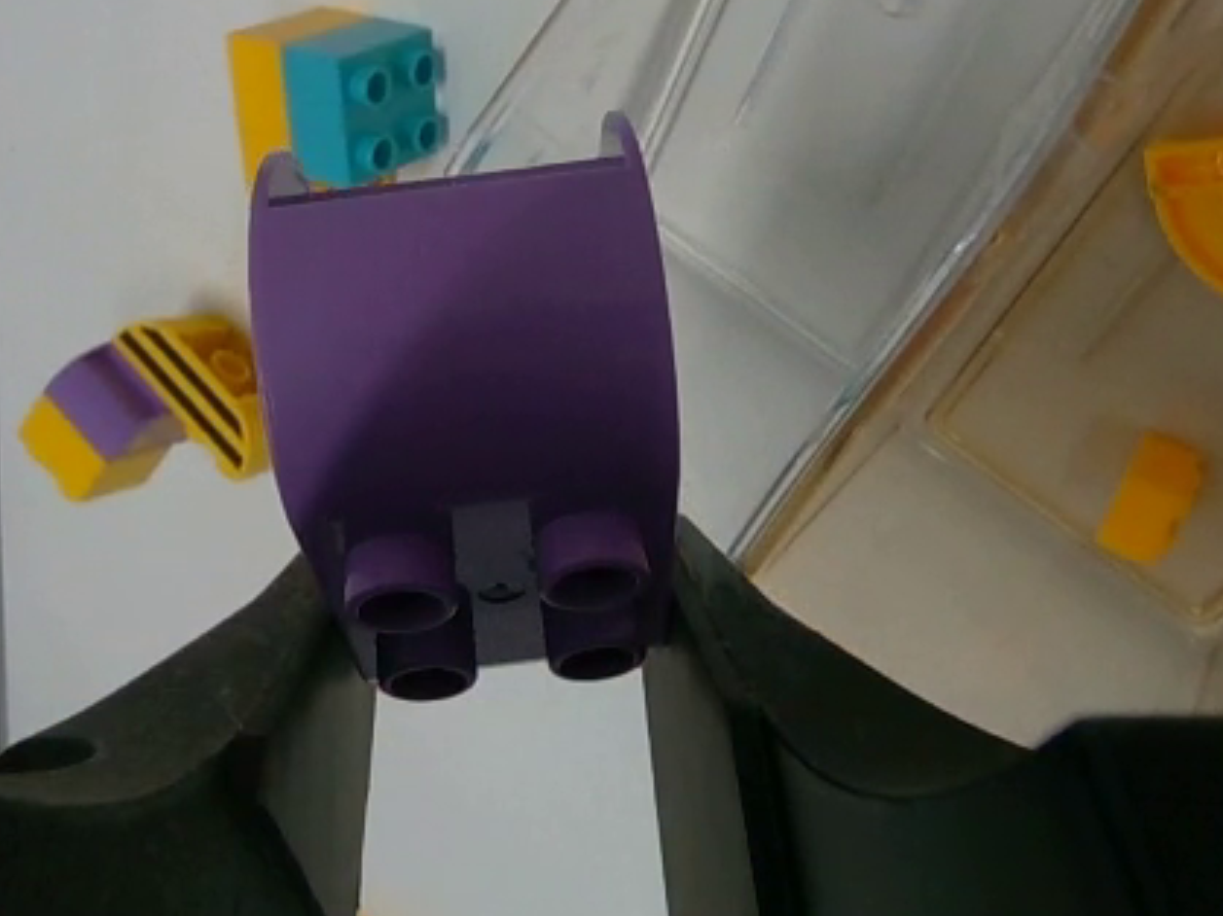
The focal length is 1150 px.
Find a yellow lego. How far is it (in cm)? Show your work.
Location: (1160, 488)
Edge pixels: (1126, 557), (1180, 440)
Size in pixels = sqrt((1180 - 1126)^2 + (557 - 440)^2) = 129 px
Real size ≈ 2.3 cm
Depth = focal length * real size / size in pixels = 1150 * 2.3 / 129 = 20.5 cm
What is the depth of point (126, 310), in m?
0.419
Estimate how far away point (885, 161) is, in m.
0.218
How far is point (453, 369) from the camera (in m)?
0.099
